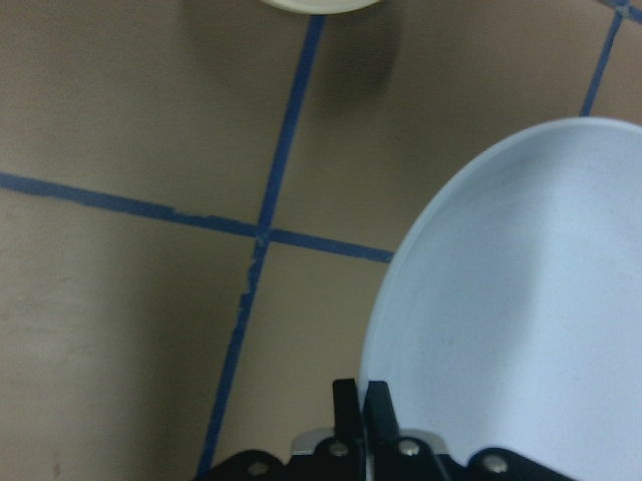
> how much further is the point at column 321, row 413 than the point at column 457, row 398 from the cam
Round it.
15 cm
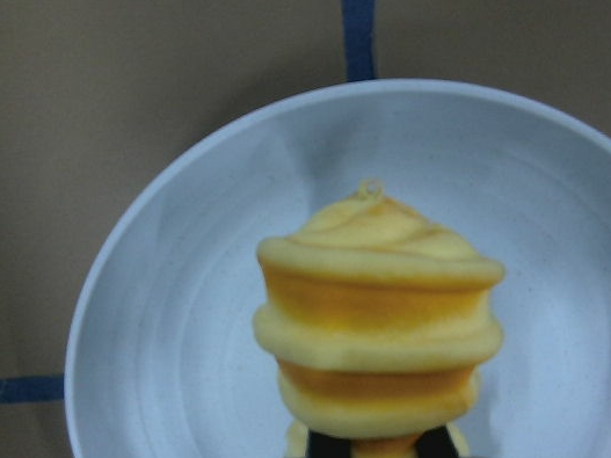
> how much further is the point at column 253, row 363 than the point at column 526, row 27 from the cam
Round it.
3 cm
